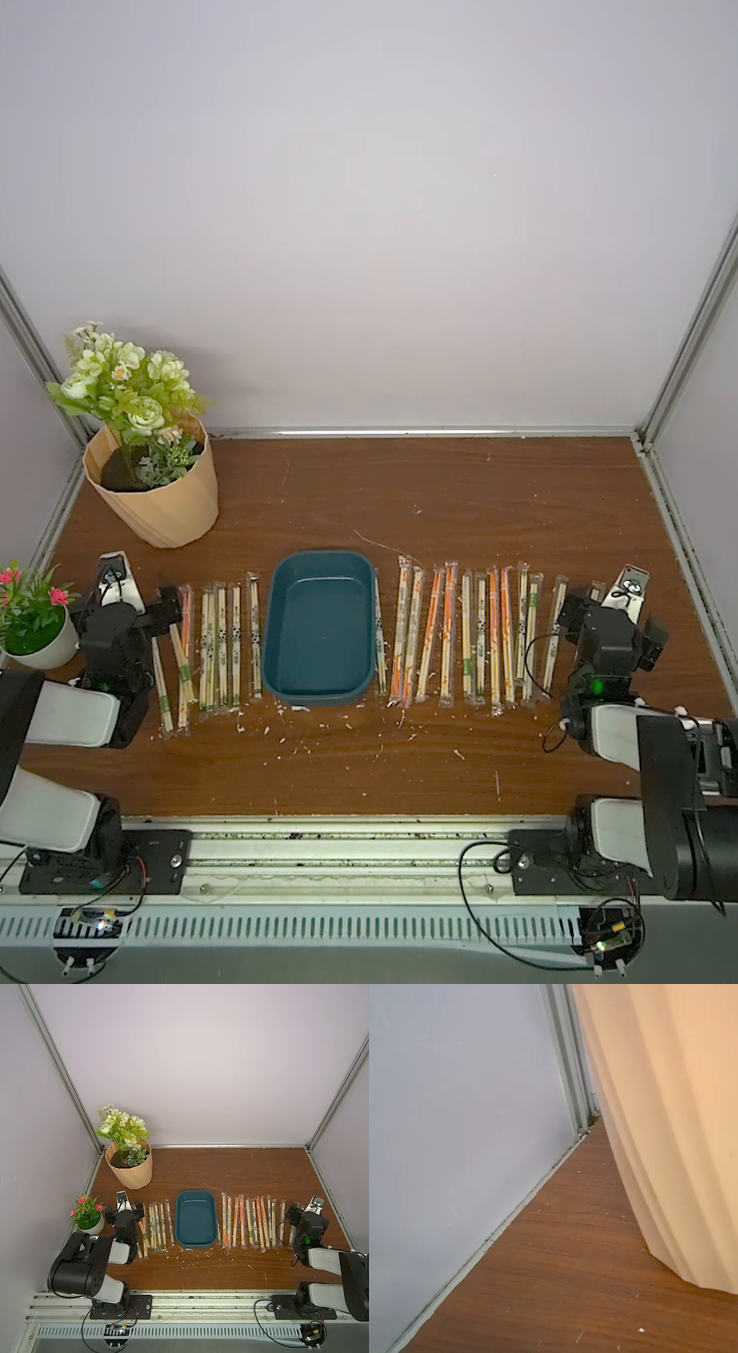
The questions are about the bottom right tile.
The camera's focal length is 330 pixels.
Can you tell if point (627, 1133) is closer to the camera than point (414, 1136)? Yes.
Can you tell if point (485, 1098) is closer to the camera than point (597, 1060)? No.
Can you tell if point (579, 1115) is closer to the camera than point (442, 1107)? No.
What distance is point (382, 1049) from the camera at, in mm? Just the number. 317
